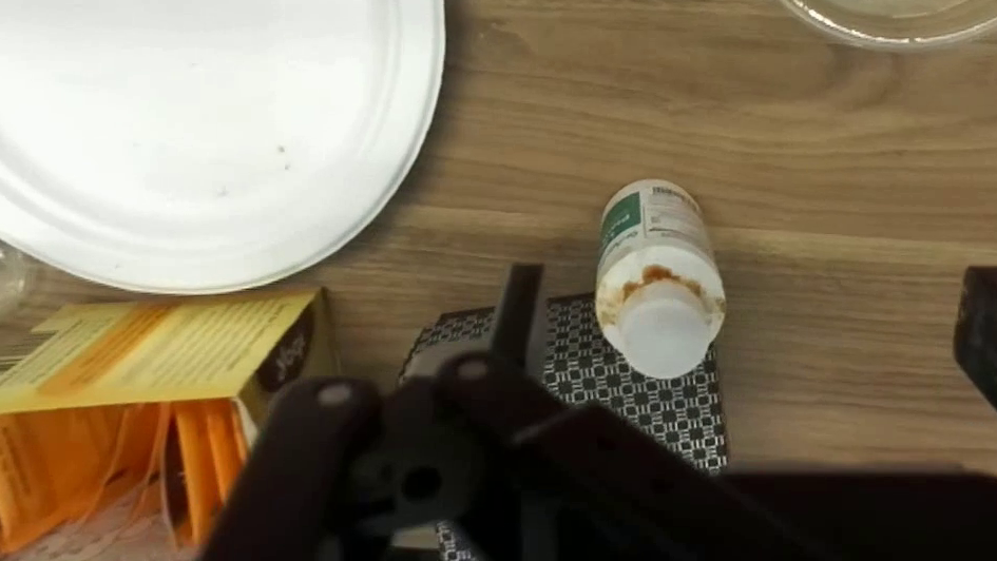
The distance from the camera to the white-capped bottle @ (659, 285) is 232 mm.
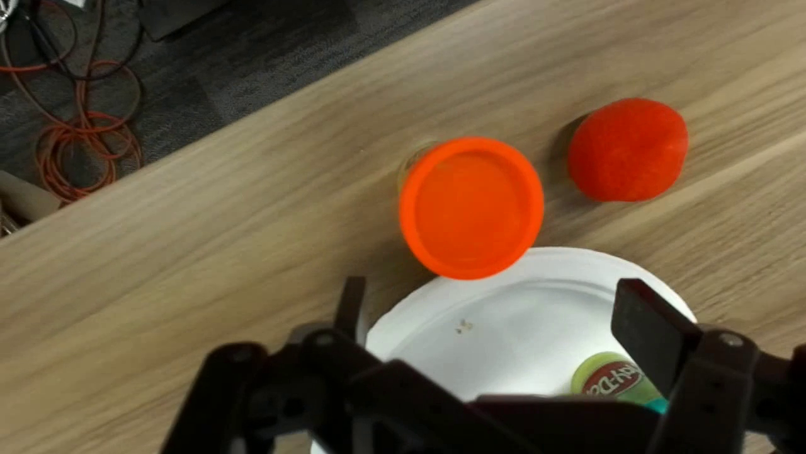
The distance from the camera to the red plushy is 177 mm.
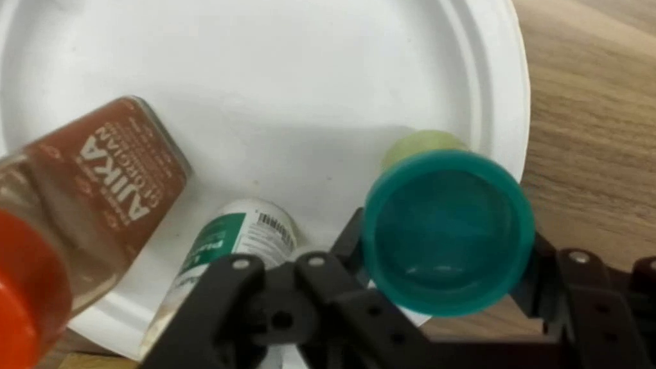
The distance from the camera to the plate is 182 mm.
